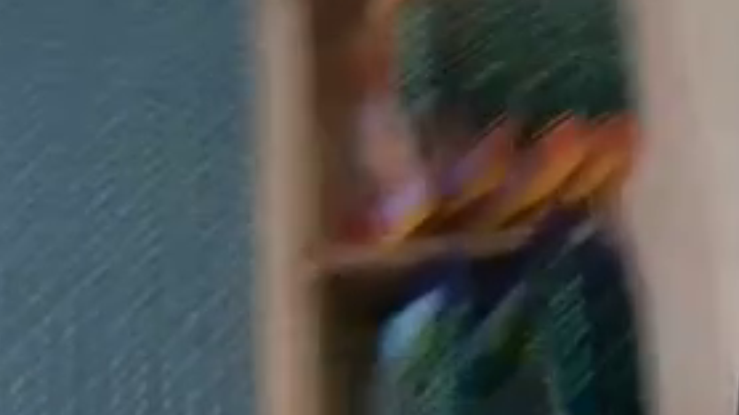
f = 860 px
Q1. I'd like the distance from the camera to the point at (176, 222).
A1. 26.4cm.

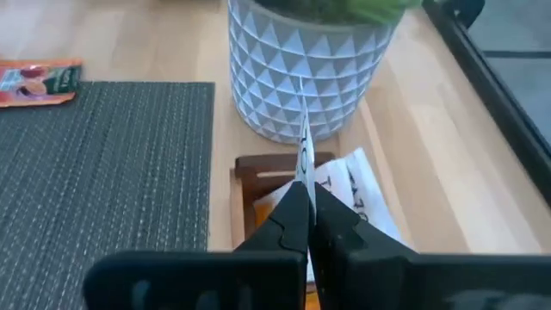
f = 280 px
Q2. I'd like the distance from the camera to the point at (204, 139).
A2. 26.7cm.

